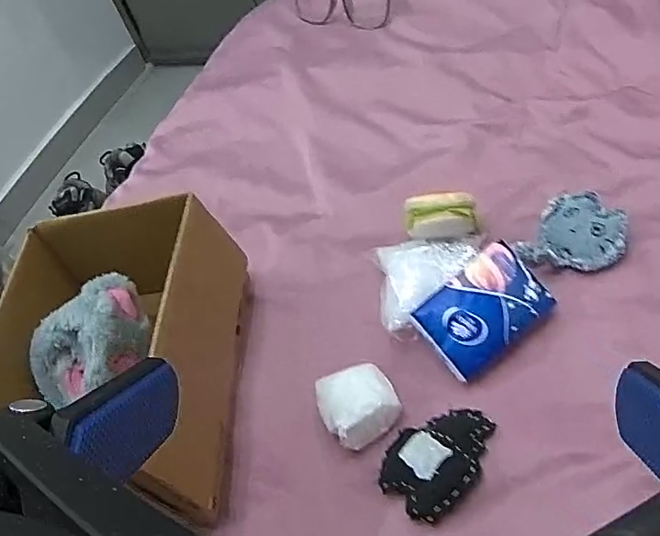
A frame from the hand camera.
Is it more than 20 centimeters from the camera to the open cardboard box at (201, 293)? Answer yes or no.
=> Yes.
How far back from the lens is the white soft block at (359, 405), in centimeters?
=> About 39 centimeters.
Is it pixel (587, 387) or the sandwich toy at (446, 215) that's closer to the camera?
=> Pixel (587, 387).
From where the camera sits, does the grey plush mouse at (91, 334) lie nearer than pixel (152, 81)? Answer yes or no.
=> Yes.
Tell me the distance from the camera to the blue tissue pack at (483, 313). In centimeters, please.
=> About 39 centimeters.
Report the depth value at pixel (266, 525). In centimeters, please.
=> About 39 centimeters.
